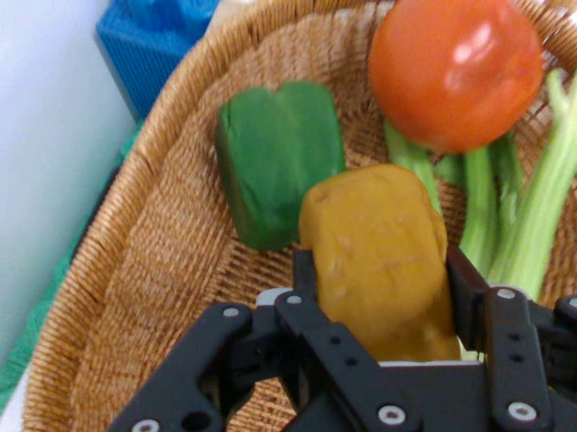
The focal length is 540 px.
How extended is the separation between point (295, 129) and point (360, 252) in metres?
0.113

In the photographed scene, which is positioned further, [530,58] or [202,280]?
[202,280]

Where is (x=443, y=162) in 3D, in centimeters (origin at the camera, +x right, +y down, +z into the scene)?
(9.4, -3.3, 33.5)

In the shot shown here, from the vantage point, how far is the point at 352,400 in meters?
0.095

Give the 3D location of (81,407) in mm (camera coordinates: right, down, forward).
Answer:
(-94, 87, 250)

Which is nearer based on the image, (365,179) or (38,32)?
(365,179)

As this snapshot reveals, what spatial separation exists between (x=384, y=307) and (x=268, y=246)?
126mm

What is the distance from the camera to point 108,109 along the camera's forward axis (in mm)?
591

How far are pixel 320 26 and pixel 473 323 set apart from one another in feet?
0.731

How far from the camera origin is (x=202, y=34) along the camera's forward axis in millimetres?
490

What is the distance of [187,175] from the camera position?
30.5cm

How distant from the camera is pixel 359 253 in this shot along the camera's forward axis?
176 mm

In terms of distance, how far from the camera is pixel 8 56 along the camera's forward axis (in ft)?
1.447

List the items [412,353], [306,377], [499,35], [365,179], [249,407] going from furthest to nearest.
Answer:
[249,407], [499,35], [365,179], [412,353], [306,377]

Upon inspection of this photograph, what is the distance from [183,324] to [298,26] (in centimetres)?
18.2

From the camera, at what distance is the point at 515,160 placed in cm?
32.6

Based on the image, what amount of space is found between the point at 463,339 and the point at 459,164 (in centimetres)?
18.6

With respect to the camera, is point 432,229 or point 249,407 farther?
point 249,407

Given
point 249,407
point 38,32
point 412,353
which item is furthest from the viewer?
point 38,32

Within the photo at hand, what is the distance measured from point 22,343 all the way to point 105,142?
0.225m

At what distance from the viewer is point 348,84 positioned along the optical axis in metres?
0.353

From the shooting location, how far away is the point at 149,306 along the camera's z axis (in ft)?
0.947

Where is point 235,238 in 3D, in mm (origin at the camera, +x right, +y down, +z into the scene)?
(-31, 14, 317)
